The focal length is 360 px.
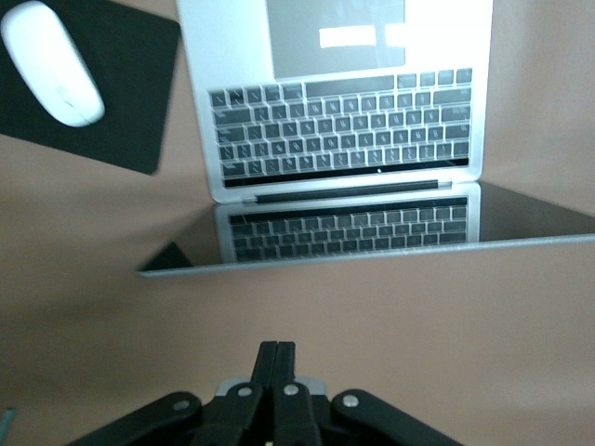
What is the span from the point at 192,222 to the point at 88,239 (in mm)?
132

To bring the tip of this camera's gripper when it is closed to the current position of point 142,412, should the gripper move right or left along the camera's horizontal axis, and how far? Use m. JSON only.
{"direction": "left", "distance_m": 0.036}

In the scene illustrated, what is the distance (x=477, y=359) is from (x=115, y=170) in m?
0.52

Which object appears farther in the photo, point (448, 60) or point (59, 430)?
point (59, 430)

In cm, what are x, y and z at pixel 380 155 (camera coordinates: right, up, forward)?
(8.8, 7.8, 39.3)

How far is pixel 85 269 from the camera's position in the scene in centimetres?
44.2

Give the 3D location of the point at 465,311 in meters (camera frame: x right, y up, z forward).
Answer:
(0.212, -0.109, 0.460)

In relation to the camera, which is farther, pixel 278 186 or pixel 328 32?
pixel 278 186

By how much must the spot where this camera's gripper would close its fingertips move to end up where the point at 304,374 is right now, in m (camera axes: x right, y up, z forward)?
(0.016, -0.140, 0.326)

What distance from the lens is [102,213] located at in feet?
1.38

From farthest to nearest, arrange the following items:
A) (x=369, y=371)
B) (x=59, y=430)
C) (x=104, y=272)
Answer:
(x=59, y=430) > (x=369, y=371) > (x=104, y=272)

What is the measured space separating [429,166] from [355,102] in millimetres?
108

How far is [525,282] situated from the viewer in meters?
0.45

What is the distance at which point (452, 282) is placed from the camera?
447mm

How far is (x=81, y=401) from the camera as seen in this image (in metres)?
0.50

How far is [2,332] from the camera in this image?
18.43 inches

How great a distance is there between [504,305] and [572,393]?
18.4 centimetres

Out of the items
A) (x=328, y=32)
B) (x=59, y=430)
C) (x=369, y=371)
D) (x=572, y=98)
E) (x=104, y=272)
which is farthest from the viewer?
(x=59, y=430)

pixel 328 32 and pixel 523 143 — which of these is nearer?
pixel 328 32

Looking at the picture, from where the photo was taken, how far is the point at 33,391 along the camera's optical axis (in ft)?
1.63

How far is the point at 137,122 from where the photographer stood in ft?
1.27

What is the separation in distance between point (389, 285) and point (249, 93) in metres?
0.28

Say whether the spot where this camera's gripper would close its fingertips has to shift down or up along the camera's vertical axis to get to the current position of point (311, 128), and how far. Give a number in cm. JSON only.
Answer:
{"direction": "up", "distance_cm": 16.7}

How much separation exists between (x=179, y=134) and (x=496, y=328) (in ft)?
1.51

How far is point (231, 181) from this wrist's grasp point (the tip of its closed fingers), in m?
0.27

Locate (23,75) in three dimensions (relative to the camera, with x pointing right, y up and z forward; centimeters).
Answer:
(-28.7, 15.7, 37.1)

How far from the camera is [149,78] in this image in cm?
37.3
